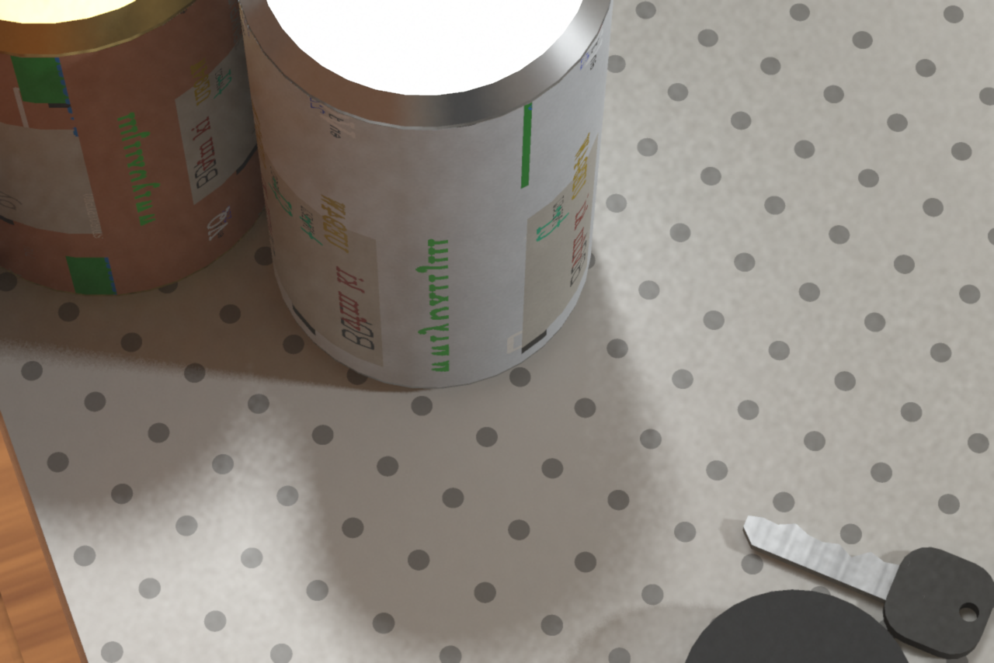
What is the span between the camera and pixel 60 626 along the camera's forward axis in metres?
0.36

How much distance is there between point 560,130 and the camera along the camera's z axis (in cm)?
54.4

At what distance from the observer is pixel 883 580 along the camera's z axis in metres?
0.61

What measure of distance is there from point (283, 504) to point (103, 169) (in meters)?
0.08

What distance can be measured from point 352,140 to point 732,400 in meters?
0.13

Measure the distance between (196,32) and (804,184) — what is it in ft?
0.51

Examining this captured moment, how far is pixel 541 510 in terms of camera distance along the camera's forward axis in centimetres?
62.0

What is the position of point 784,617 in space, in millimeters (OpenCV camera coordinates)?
(56, 55, 596)

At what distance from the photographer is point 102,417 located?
0.63 metres

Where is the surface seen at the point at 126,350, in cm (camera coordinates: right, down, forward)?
(-7.6, 0.4, 63.3)

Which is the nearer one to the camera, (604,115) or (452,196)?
(452,196)

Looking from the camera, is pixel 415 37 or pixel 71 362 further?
pixel 71 362

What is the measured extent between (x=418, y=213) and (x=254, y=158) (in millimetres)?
76

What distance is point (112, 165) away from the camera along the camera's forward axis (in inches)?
22.88

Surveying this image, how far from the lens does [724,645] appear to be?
1.947 feet

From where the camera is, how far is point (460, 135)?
0.53 meters

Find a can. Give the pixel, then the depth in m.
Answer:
(429, 174), 0.538 m
